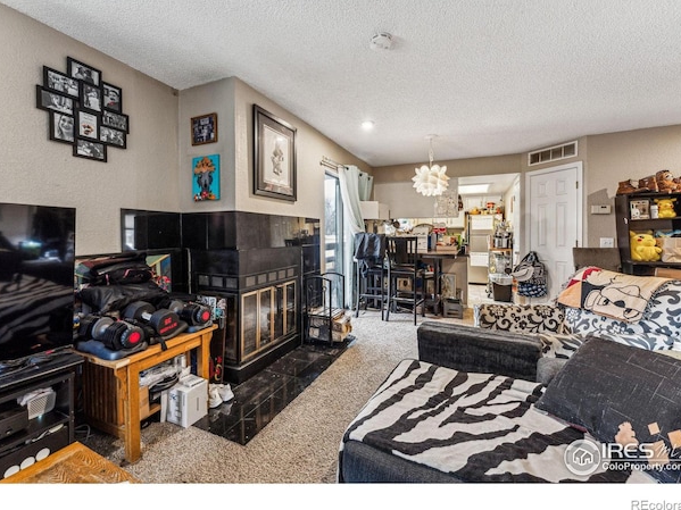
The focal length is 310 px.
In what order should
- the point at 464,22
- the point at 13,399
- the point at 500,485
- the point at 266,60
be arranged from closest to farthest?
the point at 500,485
the point at 13,399
the point at 464,22
the point at 266,60

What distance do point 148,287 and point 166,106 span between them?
4.93ft

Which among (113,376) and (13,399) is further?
(113,376)

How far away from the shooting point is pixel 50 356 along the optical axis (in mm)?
1584

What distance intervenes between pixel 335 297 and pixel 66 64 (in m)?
3.65

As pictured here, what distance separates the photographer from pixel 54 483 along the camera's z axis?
3.46ft

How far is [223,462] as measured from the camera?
1635 millimetres

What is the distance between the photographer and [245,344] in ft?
8.45

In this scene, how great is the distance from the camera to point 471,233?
7.58 m

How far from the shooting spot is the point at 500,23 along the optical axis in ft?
6.09

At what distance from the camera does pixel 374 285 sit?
15.9 feet

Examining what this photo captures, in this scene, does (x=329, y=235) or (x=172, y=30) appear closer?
(x=172, y=30)

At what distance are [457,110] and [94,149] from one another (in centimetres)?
310

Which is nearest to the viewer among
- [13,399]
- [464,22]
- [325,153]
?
[13,399]

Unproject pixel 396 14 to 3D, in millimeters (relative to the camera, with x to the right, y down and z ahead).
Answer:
(315, -1367, 1783)

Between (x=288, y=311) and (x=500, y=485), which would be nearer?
(x=500, y=485)

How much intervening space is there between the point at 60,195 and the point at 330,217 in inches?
121

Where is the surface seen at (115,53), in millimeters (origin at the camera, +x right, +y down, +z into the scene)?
(-1530, -1368, 2133)

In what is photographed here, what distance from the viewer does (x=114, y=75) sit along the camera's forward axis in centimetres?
219

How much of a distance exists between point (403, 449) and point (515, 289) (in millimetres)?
4508

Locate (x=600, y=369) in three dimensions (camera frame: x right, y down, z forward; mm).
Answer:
(1073, 473, 1301)

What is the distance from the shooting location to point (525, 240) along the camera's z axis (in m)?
4.81

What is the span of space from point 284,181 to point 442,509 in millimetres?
2726
